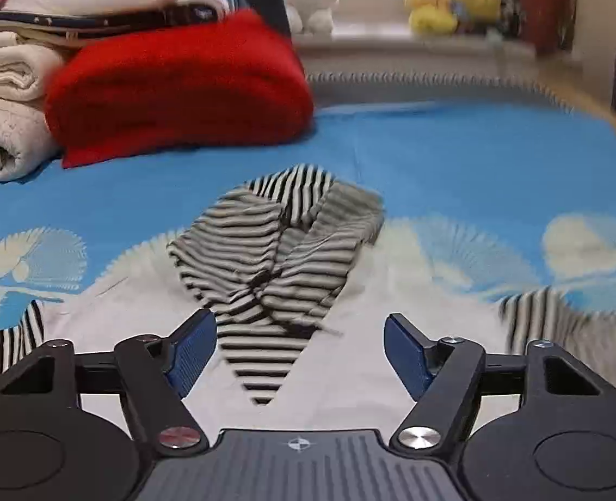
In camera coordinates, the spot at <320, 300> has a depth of 0.439m.
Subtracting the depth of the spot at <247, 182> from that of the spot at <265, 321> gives -0.269m.
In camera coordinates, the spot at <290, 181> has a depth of 0.615m.
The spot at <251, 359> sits 0.374m from the camera.
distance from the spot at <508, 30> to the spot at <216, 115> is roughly 1.069m
